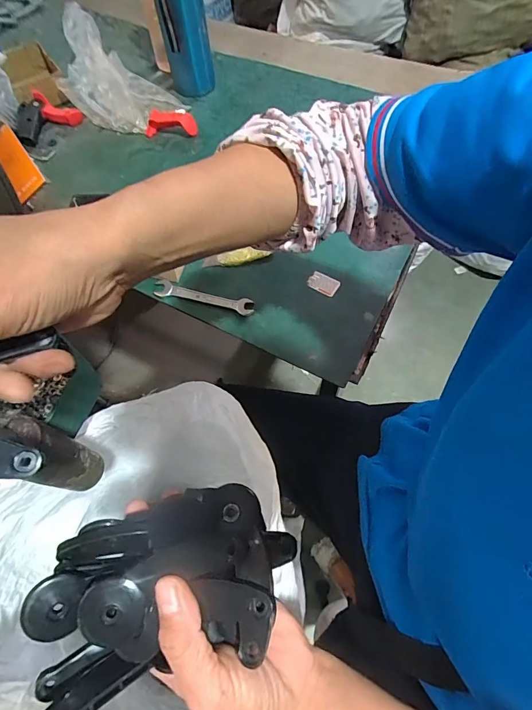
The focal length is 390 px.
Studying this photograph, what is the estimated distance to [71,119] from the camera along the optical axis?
0.627m

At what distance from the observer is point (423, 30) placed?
1.454m

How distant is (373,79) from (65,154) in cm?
65.7

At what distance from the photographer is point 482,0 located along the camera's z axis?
3.964 ft

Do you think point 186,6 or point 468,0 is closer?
point 186,6

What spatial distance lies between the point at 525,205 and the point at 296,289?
351 mm

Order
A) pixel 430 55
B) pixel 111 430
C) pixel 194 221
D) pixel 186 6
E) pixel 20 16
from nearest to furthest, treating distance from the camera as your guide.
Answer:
pixel 194 221 → pixel 111 430 → pixel 186 6 → pixel 20 16 → pixel 430 55

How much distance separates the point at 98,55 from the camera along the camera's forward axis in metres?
0.601

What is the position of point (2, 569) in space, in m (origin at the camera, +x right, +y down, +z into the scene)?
(-0.318, 0.259, 0.466)

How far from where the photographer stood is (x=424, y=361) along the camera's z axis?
55.62 inches

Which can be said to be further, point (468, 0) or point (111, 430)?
point (468, 0)

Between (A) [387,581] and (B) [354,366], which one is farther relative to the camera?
(B) [354,366]

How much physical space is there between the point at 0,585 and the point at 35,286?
47.7cm

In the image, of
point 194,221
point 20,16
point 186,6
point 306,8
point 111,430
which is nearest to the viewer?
point 194,221

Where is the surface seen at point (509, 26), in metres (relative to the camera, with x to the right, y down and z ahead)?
(0.800, -1.076, 1.265)

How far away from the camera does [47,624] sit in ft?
0.683

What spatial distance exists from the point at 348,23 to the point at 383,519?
169.0cm

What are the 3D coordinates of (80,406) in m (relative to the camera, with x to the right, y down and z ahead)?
(-0.187, 0.052, 0.389)

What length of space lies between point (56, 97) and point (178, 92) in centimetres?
21.5

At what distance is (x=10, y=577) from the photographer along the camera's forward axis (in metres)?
0.479

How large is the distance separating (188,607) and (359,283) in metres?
0.454

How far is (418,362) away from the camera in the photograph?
4.637 ft

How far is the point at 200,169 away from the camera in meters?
0.213
